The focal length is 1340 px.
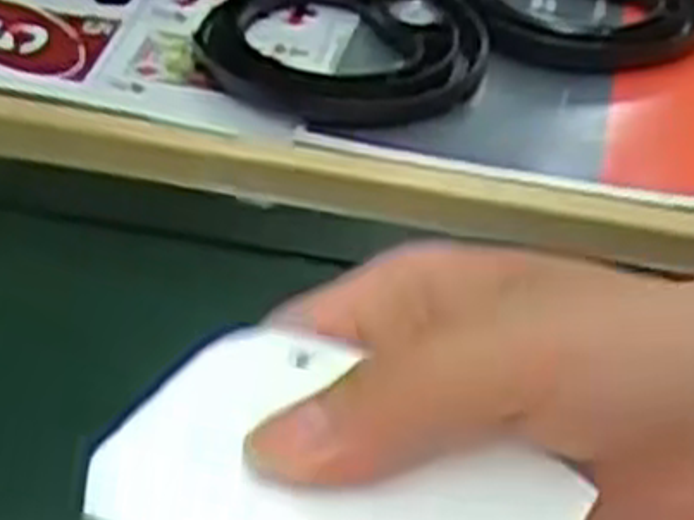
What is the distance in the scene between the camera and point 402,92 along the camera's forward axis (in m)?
0.579

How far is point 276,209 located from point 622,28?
0.730ft

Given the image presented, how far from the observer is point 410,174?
1.766ft

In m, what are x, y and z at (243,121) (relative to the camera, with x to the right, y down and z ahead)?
(-0.044, -0.059, 0.566)

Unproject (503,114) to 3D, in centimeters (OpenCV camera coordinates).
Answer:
(7.2, -6.7, 61.7)

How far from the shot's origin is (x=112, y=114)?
0.555 m

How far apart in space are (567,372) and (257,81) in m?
0.342

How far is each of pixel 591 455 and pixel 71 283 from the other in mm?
325

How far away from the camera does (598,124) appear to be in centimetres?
63.7

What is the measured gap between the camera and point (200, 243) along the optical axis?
0.555m

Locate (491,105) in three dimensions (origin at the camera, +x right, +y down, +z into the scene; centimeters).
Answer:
(6.6, -7.1, 61.3)

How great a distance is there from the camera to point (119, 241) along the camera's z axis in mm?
548

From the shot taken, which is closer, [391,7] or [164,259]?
[164,259]

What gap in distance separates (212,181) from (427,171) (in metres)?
0.088

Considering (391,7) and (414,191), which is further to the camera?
(391,7)

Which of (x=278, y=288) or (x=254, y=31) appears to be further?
(x=254, y=31)

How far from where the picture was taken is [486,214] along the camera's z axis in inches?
20.79

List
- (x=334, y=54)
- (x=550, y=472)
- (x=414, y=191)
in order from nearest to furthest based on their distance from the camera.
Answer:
(x=550, y=472), (x=414, y=191), (x=334, y=54)

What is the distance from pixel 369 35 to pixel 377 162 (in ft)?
0.328

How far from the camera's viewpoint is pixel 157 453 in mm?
247

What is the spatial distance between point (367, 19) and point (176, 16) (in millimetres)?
89

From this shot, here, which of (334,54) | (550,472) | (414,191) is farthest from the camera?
(334,54)

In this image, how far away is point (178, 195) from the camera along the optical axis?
548 millimetres
